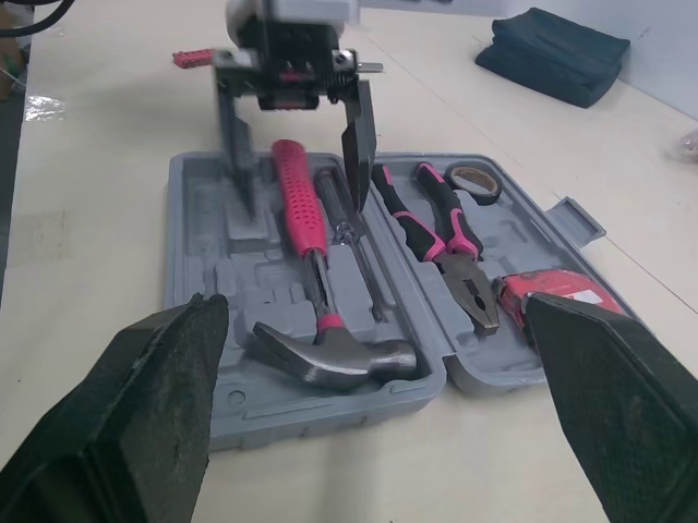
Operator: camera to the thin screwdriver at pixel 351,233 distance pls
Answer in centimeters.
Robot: 26.3 cm
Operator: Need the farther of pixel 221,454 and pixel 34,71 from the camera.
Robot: pixel 34,71
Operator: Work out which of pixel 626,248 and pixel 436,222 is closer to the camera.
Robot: pixel 436,222
